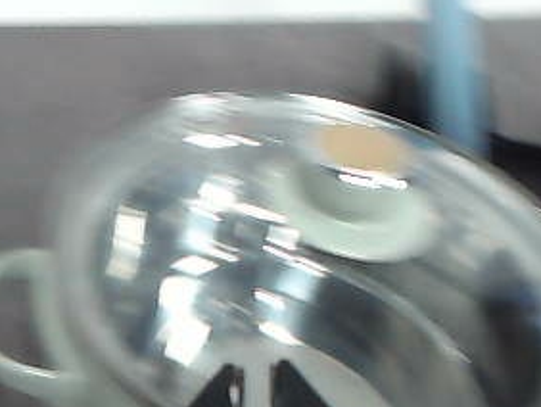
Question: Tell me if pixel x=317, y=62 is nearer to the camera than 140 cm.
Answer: Yes.

